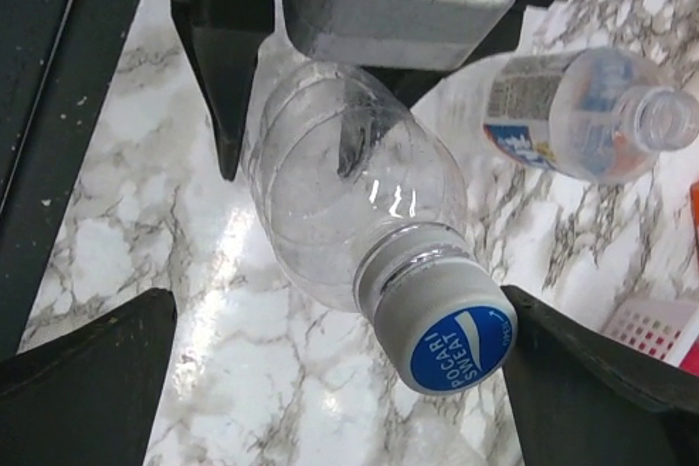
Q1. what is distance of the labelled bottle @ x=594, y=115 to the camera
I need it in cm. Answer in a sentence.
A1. The labelled bottle @ x=594, y=115 has a depth from the camera of 27.0 centimeters.

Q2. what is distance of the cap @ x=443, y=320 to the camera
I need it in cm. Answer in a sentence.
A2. The cap @ x=443, y=320 has a depth from the camera of 11.7 centimeters.

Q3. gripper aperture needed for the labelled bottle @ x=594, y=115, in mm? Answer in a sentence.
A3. For the labelled bottle @ x=594, y=115, the width is 66 millimeters.

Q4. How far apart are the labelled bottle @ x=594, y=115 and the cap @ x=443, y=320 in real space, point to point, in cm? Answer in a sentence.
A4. Taking depth into account, the labelled bottle @ x=594, y=115 and the cap @ x=443, y=320 are 19.6 centimeters apart.

